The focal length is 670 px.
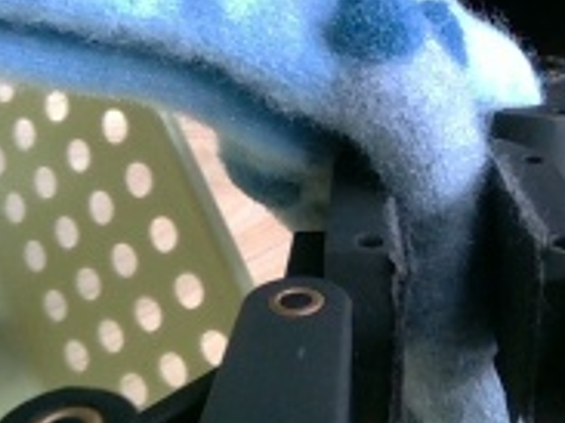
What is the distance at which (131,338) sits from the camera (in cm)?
18.3

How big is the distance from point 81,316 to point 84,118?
0.053 m

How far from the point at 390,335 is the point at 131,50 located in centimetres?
4.5

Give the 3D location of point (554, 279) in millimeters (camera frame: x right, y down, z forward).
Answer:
(26, 7, 61)

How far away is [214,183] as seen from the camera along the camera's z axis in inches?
11.50

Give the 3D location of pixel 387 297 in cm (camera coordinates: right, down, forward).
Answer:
(1.1, 0.9, 6.7)

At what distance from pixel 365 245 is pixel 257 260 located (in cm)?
22.4

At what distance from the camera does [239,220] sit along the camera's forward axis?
0.294 metres

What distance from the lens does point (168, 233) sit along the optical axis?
0.171 metres

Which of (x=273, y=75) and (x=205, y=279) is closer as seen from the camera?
(x=273, y=75)

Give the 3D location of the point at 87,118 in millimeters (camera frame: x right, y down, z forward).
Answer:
(-49, -24, 180)

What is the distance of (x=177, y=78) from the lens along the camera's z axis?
8.4 centimetres

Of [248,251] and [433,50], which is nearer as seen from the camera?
[433,50]

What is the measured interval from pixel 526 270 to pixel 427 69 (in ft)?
0.084

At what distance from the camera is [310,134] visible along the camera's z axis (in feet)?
0.278

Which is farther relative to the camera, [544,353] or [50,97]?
[50,97]

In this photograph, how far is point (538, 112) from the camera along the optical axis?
11.3cm

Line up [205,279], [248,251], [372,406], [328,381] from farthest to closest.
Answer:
[248,251], [205,279], [372,406], [328,381]

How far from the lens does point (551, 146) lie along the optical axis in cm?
11.2

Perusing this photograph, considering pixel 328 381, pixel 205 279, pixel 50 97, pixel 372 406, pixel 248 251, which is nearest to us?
pixel 328 381

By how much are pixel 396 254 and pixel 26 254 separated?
0.517 ft

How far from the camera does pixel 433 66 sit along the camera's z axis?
7.6 cm
